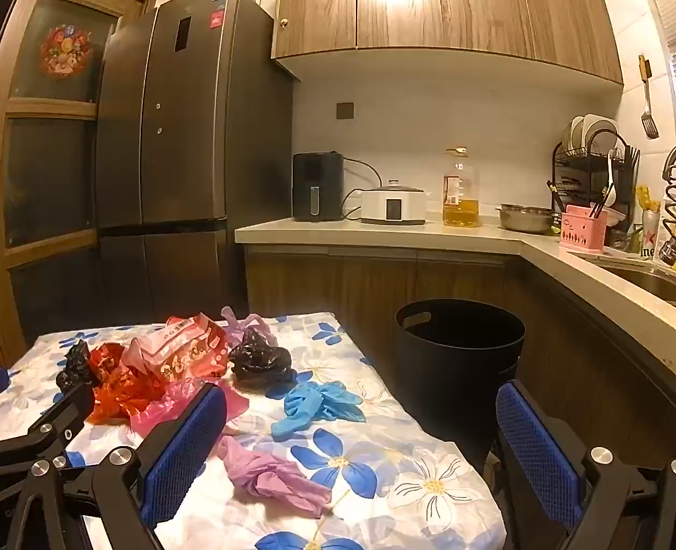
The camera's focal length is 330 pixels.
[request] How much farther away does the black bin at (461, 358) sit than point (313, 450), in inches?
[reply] about 3.3 inches
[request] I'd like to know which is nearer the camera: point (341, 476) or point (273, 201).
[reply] point (341, 476)
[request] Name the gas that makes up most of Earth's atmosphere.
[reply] Nitrogen
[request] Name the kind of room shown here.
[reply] A kitchen
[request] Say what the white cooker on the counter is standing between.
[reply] The white cooker is between a black appliance and a large bottle of yellow oil.
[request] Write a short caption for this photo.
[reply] Robot grippers facing crumpled plastic bags
